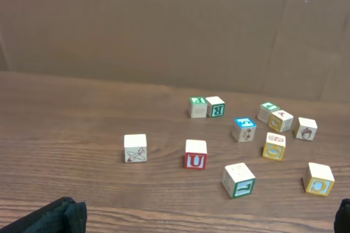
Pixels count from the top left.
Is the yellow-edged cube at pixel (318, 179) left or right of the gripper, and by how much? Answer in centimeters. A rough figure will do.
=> 15 right
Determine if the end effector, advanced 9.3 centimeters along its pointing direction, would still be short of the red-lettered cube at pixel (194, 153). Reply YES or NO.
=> YES
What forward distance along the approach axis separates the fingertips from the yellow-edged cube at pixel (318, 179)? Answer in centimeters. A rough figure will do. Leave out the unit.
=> 19
